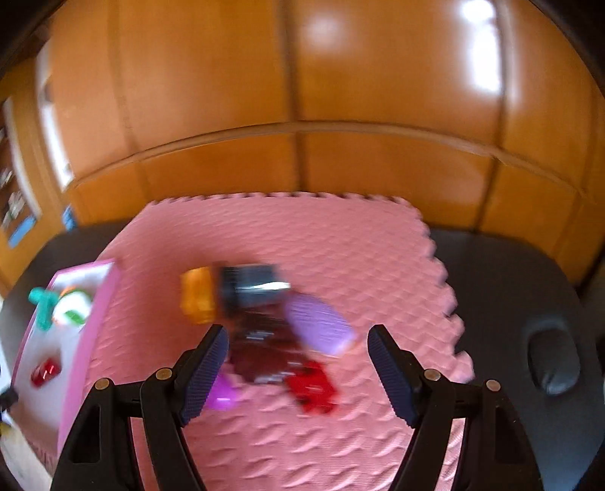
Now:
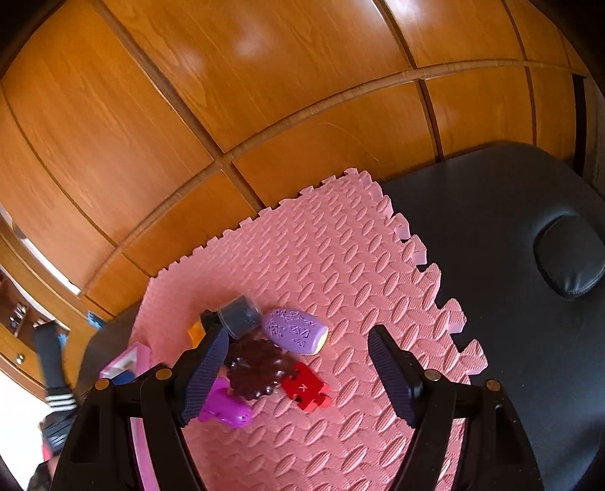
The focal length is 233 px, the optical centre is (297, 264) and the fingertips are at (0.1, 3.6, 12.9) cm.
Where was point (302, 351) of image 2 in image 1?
[322, 349]
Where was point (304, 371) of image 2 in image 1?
[317, 372]
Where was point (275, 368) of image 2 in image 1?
[285, 357]
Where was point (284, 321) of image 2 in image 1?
[312, 310]
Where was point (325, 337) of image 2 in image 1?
[350, 345]
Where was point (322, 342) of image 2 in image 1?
[345, 348]
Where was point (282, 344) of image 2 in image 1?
[302, 333]
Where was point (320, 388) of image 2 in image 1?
[329, 395]
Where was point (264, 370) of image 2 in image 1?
[273, 355]
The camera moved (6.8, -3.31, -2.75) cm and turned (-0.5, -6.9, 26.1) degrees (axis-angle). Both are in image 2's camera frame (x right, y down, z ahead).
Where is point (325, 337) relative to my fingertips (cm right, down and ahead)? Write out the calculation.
Match in image 1: (350, 345)
Lens distortion: small
Corrected for the turn = (350, 345) rotated by (0.5, 6.9, -26.1) degrees = (411, 307)
Disparity in x = 411 - 325 = 86 px
Pixels from centre = 411 - 297 = 114 px
Depth = (focal length · move right - pixels from centre · move ahead) / disparity = (233 · 6.8 - 114 · (-2.75)) / 86 = (1584.4 - (-313.5)) / 86 = 1897.9 / 86 = 22.1 cm
Right of the camera ≈ 2.7 cm
Down from the camera ≈ 7.2 cm
From the fingertips = (right, down, depth) - fingertips = (2.7, 7.2, 22.1) - (0.1, 3.6, 12.9) = (2.6, 3.6, 9.2) cm
Between the fingers? no
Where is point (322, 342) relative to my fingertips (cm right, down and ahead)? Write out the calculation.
Match in image 1: (345, 348)
Lens distortion: small
Corrected for the turn = (345, 348) rotated by (0.5, 6.9, -26.1) degrees = (407, 312)
Disparity in x = 407 - 322 = 85 px
Pixels from centre = 407 - 297 = 110 px
Depth = (focal length · move right - pixels from centre · move ahead) / disparity = (233 · 6.8 - 110 · (-2.75)) / 85 = (1584.4 - (-302.5)) / 85 = 1886.9 / 85 = 22.2 cm
Right of the camera ≈ 2.4 cm
Down from the camera ≈ 7.8 cm
From the fingertips = (right, down, depth) - fingertips = (2.4, 7.8, 22.2) - (0.1, 3.6, 12.9) = (2.3, 4.2, 9.3) cm
Between the fingers? no
